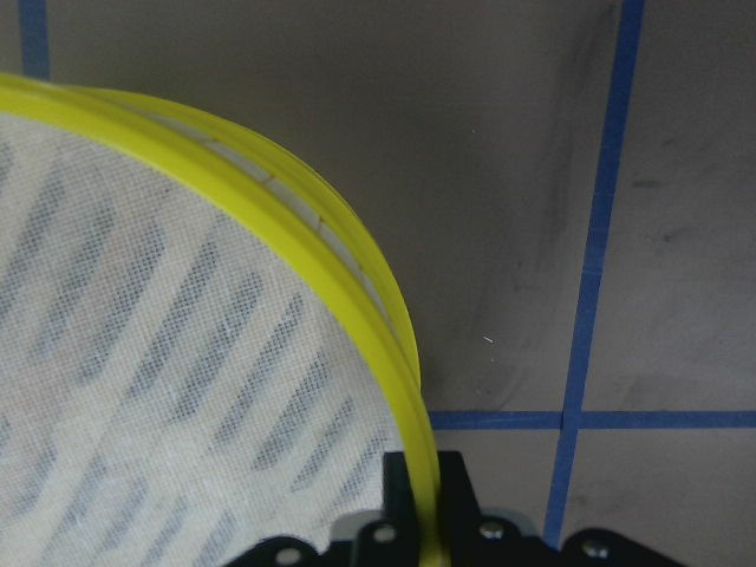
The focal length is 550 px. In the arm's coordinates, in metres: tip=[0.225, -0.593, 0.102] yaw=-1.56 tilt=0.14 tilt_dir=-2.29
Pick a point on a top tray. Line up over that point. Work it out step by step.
Top tray: at (396, 347)
Spot straight below the gripper: (384, 368)
Offset right in the picture ≈ -0.010 m, ignoring height (the point only appears right of the landing spot because of the viewpoint)
Offset up in the picture ≈ 0.050 m
Picture right, in the arm's axes = (cos(yaw), sin(yaw)) = (cos(-1.56), sin(-1.56)) = (0.011, -1.000)
Picture up, in the arm's axes = (-sin(yaw), cos(yaw)) = (1.000, 0.011)
Move = offset right * picture right + offset up * picture up = -0.010 * (0.011, -1.000) + 0.050 * (1.000, 0.011) = (0.050, 0.011) m
Goal = tip + move = (0.225, -0.593) + (0.050, 0.011) = (0.275, -0.582) m
Distance to move = sqrt(0.050^2 + 0.011^2) = 0.051 m
Lined up already (within 0.02 m)? 0.051 >= 0.02, so no
